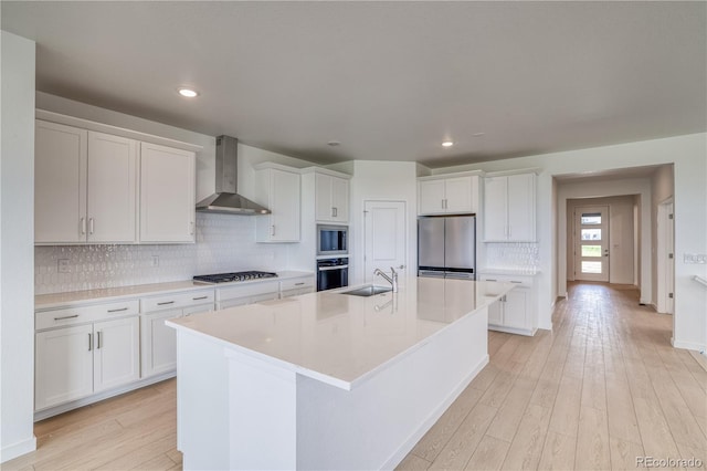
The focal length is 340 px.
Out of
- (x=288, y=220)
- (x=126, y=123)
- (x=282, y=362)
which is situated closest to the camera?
(x=282, y=362)

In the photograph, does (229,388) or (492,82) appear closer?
(229,388)

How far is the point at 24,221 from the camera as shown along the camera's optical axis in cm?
207

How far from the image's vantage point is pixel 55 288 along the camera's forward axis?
2848 mm

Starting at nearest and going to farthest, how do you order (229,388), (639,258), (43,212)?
1. (229,388)
2. (43,212)
3. (639,258)

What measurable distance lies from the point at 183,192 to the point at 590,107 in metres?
3.94

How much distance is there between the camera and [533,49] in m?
2.11

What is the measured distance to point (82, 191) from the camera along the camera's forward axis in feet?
9.06

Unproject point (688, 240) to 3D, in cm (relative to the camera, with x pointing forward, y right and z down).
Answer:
(392, 389, 6)

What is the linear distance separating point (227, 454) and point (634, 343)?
476 cm

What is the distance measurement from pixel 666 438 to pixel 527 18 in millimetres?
2758

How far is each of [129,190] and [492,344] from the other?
425 cm

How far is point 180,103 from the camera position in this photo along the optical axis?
9.76 ft

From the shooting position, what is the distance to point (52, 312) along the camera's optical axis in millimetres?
2445

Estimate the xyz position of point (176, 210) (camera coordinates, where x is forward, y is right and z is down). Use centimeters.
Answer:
(336, -176, -25)

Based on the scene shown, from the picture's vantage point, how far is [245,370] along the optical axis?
144cm

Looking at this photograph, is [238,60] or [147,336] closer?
[238,60]

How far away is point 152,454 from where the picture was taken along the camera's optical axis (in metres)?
2.08

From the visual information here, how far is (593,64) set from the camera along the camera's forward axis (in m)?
2.30

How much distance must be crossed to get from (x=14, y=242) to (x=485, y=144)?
4.50 m

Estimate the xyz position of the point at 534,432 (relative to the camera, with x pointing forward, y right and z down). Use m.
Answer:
(2.29, 1.23, 1.34)

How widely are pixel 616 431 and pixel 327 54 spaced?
3.17 meters

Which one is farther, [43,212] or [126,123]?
[126,123]
